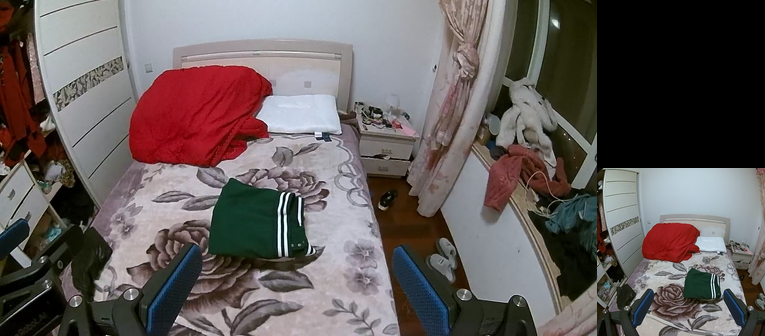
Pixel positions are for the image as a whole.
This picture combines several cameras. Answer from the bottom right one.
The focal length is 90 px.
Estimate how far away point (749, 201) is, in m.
1.142
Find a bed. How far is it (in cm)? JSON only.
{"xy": [673, 310], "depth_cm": 70.1}
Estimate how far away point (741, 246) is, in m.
1.700
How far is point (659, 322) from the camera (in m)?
0.592
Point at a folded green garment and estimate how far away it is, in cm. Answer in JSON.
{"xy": [702, 286], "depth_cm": 80.7}
